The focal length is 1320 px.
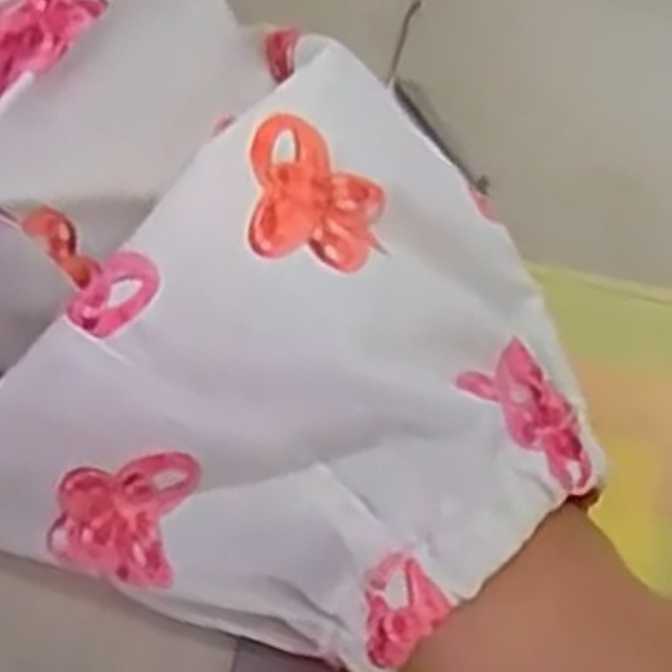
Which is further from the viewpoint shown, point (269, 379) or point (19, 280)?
point (19, 280)

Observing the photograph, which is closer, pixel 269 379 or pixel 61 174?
pixel 269 379

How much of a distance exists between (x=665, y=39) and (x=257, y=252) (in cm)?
15.8

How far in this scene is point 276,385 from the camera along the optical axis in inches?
8.60

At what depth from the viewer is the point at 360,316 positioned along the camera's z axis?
21.8 centimetres

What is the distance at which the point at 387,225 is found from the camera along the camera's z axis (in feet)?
0.777

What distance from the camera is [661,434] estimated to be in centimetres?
28.2

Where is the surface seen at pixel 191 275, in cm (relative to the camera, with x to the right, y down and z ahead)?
(-2.4, -1.0, 21.9)

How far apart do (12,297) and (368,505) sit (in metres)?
0.085

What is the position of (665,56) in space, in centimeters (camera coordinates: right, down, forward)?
(8.3, -7.0, 32.7)

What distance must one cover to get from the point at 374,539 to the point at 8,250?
9.0cm

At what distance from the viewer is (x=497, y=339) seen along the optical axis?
231 mm

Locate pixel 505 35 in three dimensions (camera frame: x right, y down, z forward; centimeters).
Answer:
(4.3, -7.7, 33.4)

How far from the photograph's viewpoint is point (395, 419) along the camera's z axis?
21.7 cm

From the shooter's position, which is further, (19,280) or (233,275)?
(19,280)

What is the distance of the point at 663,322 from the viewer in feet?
0.969

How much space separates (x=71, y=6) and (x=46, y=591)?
0.116m

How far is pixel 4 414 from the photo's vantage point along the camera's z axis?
237 mm

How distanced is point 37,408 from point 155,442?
0.021 metres

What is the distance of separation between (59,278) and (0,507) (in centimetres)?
4.3

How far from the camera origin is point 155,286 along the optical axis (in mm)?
220
